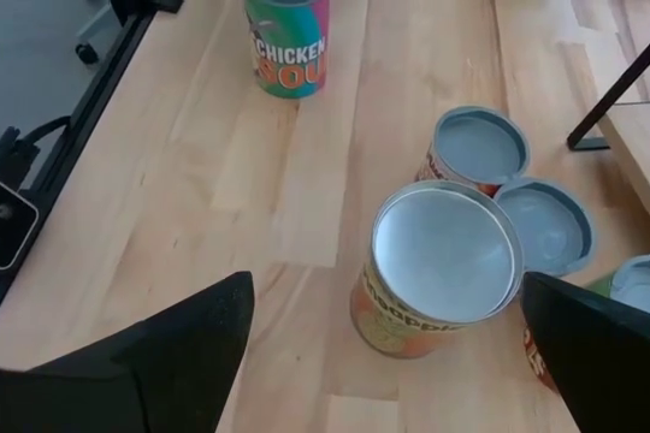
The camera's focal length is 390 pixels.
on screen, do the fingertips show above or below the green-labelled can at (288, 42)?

In the picture, the fingertips are below the green-labelled can at (288, 42).

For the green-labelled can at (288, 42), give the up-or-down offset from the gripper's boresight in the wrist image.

Roughly 0.076 m up.

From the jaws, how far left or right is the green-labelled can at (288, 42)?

Best guess: 0.061 m left.

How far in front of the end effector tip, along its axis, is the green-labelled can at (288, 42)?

Still 0.215 m.

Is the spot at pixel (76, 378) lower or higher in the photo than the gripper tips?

In the photo, the spot at pixel (76, 378) appears lower than the gripper tips.

